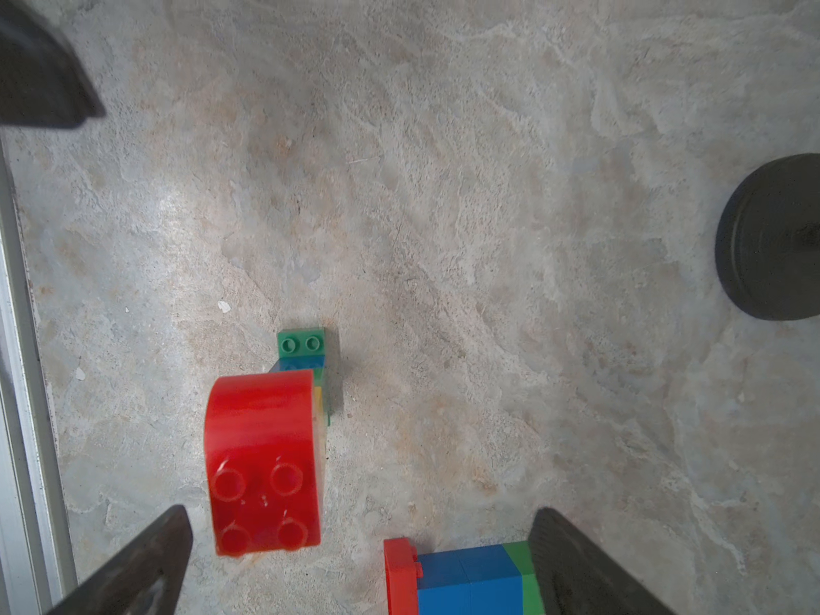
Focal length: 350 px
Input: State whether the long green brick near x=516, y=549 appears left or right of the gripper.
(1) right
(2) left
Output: 1
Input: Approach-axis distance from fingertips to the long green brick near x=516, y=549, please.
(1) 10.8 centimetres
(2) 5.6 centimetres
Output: 1
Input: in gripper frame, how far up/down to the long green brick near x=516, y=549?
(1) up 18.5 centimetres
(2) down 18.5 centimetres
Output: 2
